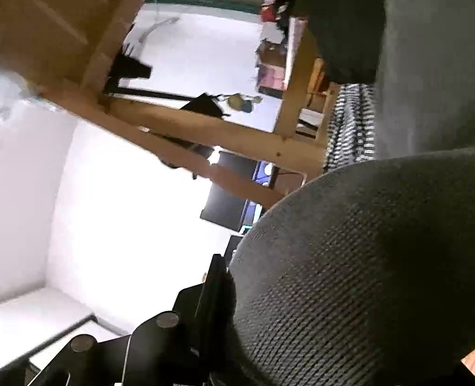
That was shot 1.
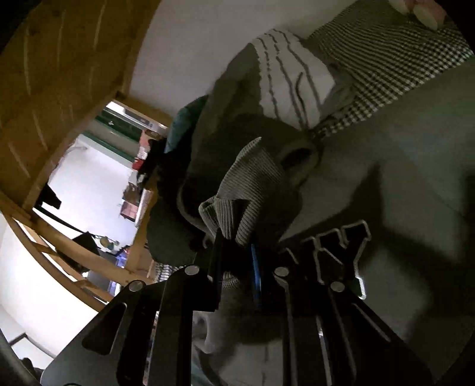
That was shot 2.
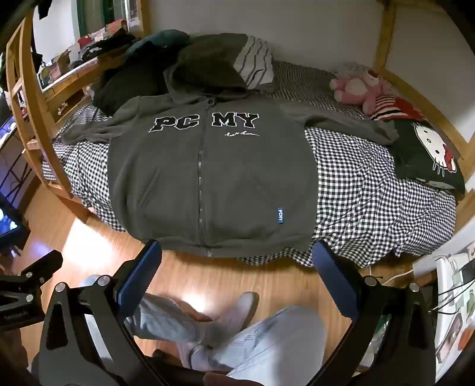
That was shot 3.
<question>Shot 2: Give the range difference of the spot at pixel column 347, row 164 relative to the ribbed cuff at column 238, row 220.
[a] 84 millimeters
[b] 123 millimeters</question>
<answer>b</answer>
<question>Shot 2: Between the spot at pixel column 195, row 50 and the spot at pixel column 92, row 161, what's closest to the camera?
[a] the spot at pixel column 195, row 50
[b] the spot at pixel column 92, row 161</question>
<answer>a</answer>
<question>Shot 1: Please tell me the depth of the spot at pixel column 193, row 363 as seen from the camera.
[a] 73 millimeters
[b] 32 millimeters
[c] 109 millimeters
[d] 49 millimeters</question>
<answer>a</answer>
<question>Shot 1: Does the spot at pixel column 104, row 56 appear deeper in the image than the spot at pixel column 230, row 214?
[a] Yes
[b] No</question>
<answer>b</answer>
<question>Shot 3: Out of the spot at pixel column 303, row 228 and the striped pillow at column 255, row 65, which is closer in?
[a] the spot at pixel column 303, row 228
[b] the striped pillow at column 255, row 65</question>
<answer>a</answer>
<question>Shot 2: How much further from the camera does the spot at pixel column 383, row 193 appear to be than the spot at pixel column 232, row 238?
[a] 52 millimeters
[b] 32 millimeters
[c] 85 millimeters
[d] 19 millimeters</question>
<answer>a</answer>
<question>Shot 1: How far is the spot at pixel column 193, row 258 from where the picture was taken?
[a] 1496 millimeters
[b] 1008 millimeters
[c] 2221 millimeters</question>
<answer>c</answer>
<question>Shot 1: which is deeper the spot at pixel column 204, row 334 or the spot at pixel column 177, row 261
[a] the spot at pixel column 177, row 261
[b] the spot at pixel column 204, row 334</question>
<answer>a</answer>
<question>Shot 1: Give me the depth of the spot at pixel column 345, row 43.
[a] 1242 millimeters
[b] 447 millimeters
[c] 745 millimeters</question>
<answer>b</answer>
